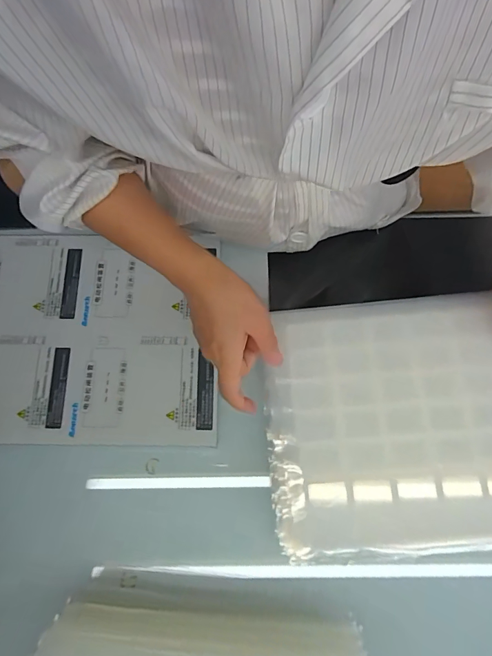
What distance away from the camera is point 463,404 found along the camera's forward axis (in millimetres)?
404

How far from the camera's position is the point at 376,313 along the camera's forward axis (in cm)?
41.9

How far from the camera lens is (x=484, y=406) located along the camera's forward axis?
0.406 meters

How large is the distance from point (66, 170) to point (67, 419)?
0.299 metres

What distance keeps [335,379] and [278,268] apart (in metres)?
0.213

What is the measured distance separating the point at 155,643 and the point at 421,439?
325mm

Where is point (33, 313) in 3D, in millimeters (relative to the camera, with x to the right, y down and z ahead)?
(-279, -22, 501)

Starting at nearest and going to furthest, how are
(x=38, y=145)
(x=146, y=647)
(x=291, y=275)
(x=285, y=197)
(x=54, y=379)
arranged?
1. (x=38, y=145)
2. (x=285, y=197)
3. (x=146, y=647)
4. (x=54, y=379)
5. (x=291, y=275)

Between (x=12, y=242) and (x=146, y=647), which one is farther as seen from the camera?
(x=12, y=242)

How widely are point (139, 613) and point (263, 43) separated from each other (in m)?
0.488

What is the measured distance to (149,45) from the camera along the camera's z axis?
183mm

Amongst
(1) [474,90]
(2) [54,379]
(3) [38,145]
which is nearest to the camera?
(1) [474,90]

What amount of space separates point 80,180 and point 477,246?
0.526 m

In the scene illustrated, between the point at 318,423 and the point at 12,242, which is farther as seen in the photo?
the point at 12,242

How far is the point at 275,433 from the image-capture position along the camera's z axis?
407 millimetres

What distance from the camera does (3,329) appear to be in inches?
19.55

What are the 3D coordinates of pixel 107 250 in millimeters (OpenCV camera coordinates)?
(-188, -107, 516)

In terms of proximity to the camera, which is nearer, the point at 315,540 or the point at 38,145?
the point at 38,145

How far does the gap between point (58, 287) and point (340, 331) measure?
1.197 ft

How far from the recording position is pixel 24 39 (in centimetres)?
17.2

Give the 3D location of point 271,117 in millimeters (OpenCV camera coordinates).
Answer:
(14, -122, 219)

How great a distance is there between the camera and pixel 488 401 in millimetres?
406

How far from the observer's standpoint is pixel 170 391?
480mm
